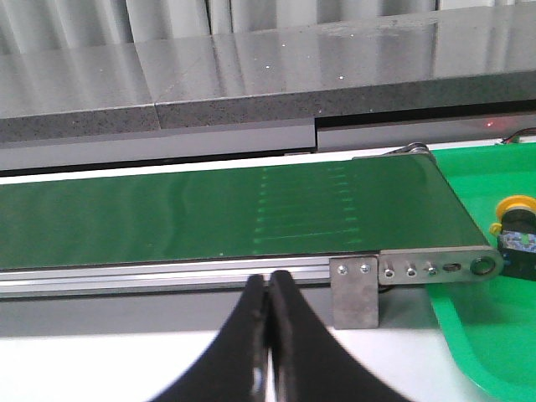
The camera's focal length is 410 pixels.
The distance from the camera to the green tray at x=490, y=336 is 30 centimeters.
To fit around the metal end bracket at x=356, y=290, the fingers should spread 3 centimeters.
The z-distance from the camera to the metal end bracket at x=356, y=290 is 30 centimeters.
